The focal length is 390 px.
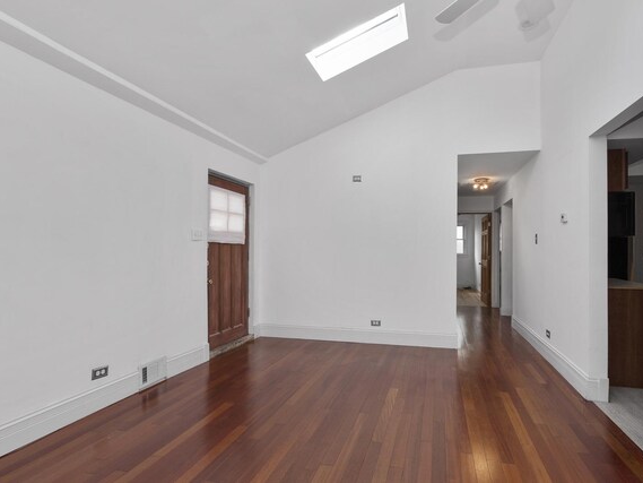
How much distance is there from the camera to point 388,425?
9.13 ft

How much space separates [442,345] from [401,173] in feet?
7.43

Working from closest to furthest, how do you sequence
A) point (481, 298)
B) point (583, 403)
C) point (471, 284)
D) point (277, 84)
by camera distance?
point (583, 403)
point (277, 84)
point (481, 298)
point (471, 284)

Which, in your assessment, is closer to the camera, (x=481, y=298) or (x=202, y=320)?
(x=202, y=320)

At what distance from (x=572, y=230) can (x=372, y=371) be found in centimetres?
236

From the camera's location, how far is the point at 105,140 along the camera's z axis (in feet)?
10.3

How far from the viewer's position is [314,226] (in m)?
5.50

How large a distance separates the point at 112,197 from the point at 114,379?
147 centimetres

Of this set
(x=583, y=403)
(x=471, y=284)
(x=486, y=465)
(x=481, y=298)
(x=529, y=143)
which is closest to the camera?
(x=486, y=465)

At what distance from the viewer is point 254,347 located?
502 centimetres

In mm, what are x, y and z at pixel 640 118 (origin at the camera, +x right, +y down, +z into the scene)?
(2763, -1067, 3408)

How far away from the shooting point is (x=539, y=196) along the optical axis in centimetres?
479

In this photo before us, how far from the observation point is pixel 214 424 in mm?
2808

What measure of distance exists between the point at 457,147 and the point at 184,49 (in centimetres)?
340

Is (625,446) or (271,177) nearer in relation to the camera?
(625,446)

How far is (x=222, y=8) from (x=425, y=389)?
11.3 ft

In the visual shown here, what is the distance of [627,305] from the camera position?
11.7 ft

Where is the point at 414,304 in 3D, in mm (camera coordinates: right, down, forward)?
(1204, 822, 5116)

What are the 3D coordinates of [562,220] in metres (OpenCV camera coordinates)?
(2.41, -0.21, 3.94)

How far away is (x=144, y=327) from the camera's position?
11.5ft

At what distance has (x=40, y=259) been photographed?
8.57 feet

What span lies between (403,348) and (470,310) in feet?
11.4

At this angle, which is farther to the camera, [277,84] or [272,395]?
[277,84]
